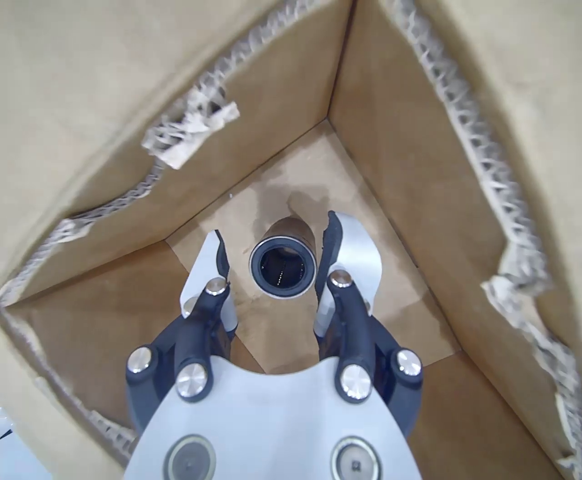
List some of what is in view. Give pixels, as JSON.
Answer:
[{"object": "metal bearing sleeve", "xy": [282, 268]}]

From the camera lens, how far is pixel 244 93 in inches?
3.01

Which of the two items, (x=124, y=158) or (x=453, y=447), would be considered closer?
(x=124, y=158)

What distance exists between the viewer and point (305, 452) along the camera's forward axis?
0.149 ft

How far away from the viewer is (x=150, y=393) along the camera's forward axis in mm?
61

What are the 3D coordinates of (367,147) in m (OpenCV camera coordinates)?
(0.058, -0.058, 0.147)

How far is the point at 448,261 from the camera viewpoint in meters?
0.124

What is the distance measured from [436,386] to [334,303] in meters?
0.238

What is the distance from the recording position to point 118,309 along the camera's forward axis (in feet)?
0.538

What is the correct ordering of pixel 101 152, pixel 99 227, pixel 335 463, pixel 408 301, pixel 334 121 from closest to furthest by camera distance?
pixel 335 463 < pixel 101 152 < pixel 99 227 < pixel 334 121 < pixel 408 301

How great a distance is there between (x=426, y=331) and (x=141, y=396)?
0.266 metres

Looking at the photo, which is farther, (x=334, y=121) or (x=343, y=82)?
(x=334, y=121)

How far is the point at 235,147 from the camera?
0.122 meters

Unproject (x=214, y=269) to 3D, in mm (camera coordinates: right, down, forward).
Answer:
(-30, 16, 94)

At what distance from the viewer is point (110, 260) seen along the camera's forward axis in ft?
0.563

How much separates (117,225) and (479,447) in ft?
1.001

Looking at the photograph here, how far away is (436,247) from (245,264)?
17.8 cm

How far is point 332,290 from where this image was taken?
76mm
